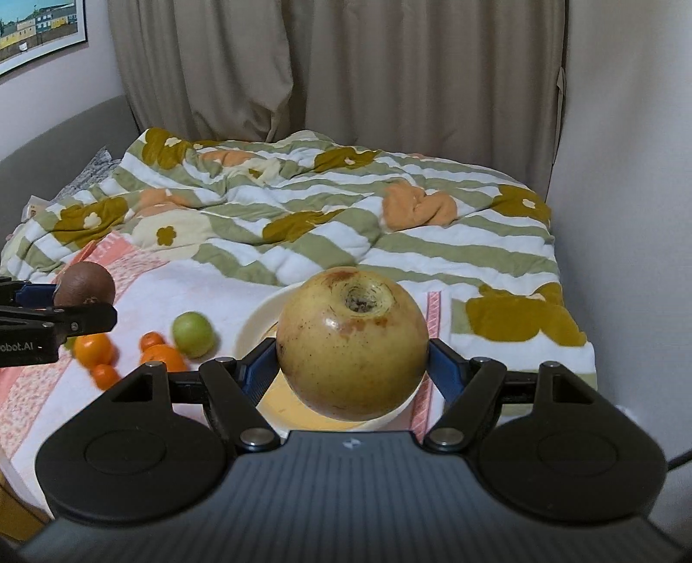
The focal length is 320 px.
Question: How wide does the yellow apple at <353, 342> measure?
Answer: 5.9 cm

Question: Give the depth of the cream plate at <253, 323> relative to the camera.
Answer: 35.1 cm

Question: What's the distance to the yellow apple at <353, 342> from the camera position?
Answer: 10.8 cm

